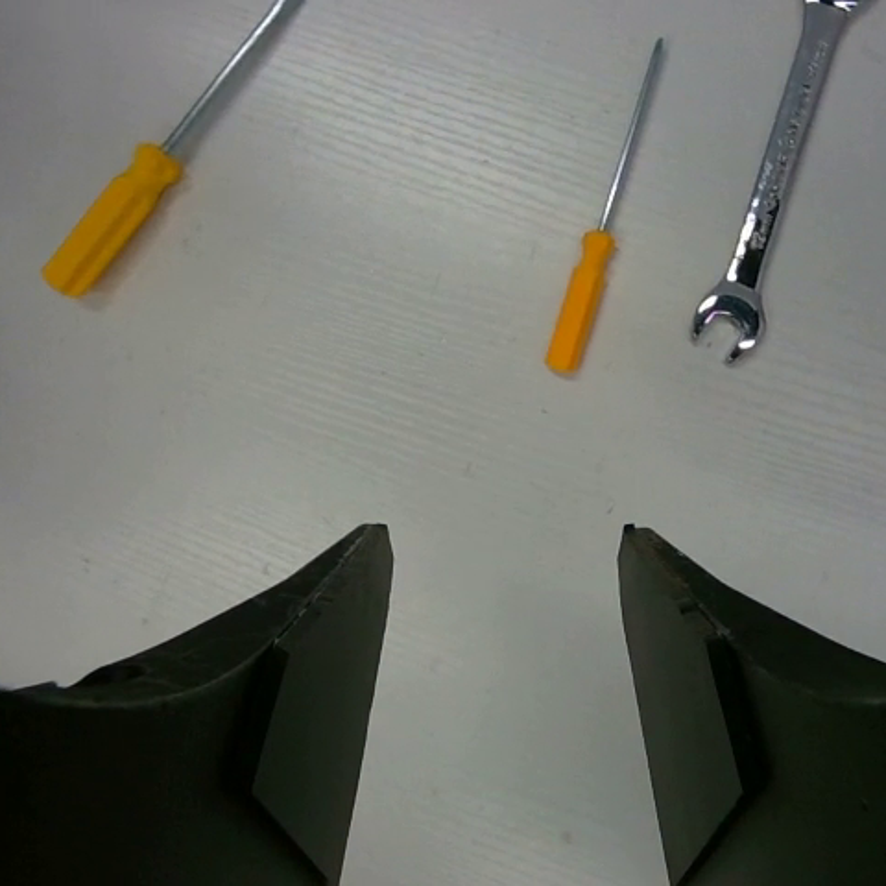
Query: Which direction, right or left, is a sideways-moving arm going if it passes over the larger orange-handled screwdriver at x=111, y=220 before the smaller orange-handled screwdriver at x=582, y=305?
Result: right
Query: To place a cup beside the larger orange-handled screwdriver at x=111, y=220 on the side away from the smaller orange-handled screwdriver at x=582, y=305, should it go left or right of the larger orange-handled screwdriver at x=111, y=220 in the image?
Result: left
